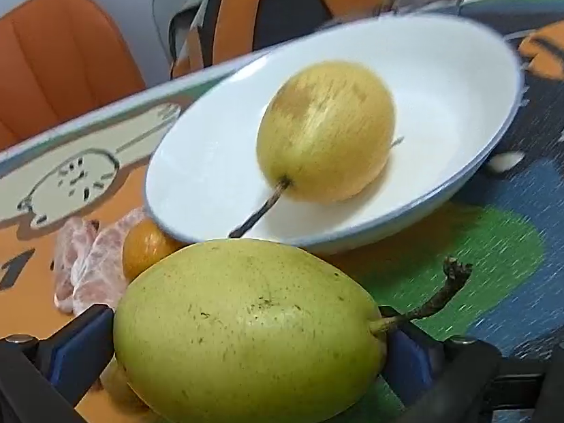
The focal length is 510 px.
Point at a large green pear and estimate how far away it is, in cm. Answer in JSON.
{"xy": [242, 338], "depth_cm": 11.0}
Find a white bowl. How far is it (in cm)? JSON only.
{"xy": [450, 73], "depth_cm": 26.1}
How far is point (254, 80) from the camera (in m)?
0.336
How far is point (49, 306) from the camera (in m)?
0.293
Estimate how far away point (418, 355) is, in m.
0.104
